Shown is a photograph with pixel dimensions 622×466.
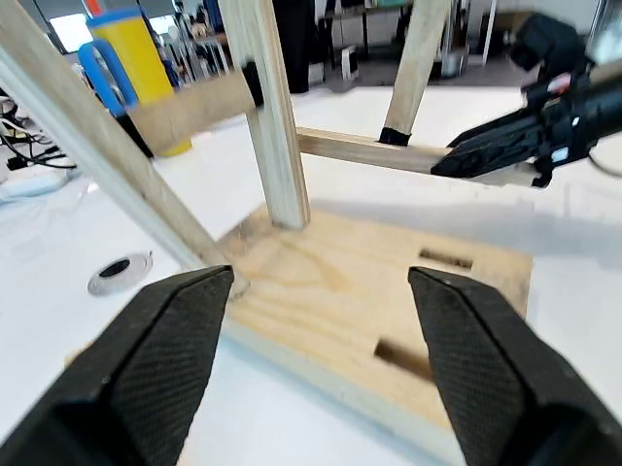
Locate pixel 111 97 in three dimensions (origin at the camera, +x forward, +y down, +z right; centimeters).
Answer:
(45.3, -23.9, -31.6)

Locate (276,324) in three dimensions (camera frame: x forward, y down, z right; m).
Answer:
(0.190, 0.047, -0.026)

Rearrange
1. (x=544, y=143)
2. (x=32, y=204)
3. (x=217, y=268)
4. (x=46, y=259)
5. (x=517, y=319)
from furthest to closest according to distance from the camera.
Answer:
(x=32, y=204)
(x=46, y=259)
(x=544, y=143)
(x=217, y=268)
(x=517, y=319)

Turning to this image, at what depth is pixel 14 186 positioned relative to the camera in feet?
1.634

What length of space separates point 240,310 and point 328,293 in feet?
0.206

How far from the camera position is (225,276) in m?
0.096

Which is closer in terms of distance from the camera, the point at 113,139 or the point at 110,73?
the point at 113,139

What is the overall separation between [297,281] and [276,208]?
3.28 inches

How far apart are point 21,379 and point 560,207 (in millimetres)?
466

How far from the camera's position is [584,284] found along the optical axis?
0.207 metres

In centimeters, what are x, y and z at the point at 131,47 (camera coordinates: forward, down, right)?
(45.6, -32.0, -28.8)

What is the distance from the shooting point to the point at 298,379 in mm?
180

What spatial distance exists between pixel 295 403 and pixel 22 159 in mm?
735

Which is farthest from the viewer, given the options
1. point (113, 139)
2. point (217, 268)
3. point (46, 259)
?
point (46, 259)

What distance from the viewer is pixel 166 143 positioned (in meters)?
0.176

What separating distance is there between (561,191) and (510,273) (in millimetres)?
168

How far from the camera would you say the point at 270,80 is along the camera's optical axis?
0.210 metres

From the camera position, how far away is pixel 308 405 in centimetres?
16.8

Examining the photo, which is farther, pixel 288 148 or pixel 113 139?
pixel 288 148

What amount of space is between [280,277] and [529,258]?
6.88 inches

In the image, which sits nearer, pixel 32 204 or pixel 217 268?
pixel 217 268

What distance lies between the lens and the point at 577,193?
0.285 meters

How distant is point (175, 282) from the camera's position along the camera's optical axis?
74 millimetres
